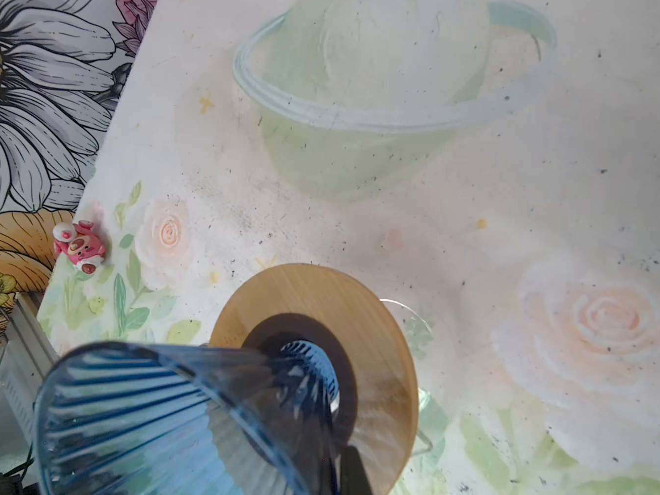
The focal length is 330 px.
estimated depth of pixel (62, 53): 0.427 m
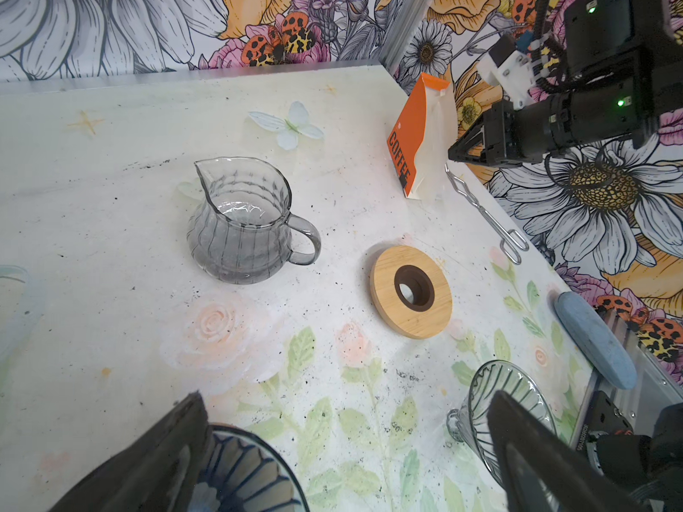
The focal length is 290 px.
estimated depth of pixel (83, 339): 0.255 m
